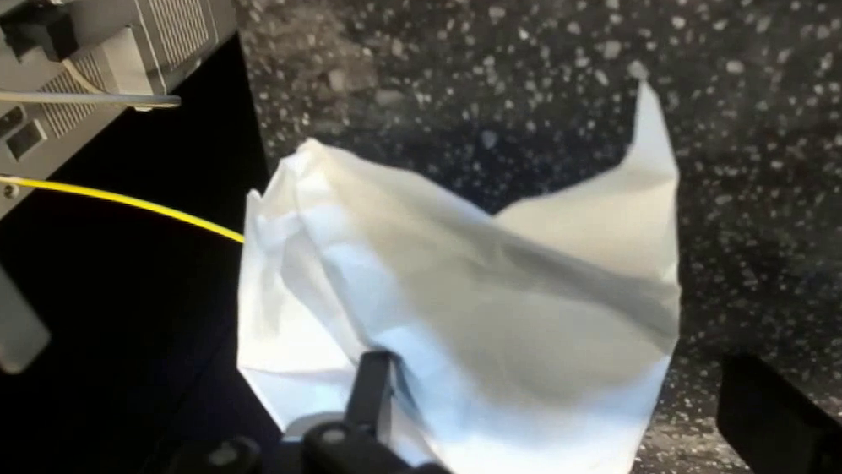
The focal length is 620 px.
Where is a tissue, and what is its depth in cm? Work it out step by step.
Position in the image: (505, 311)
Edges: (239, 308), (680, 299)
Size in the image = sqrt((680 - 239)**2 + (308 - 299)**2) = 441 px
Actual size ~ 11.1 cm
Depth = focal length * actual size / size in the image = 620 * 11.1 / 441 = 15.6 cm
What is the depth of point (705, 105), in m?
0.111
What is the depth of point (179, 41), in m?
0.552
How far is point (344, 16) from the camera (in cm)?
12.0
